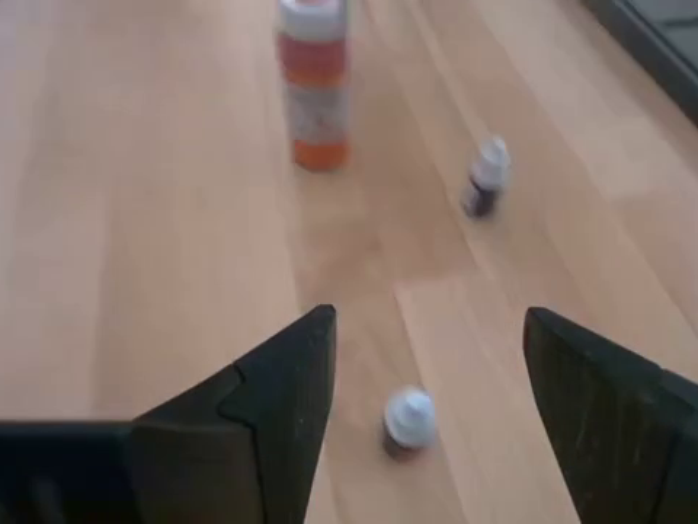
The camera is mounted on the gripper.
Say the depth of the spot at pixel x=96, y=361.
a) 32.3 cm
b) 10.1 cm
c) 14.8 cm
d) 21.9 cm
d
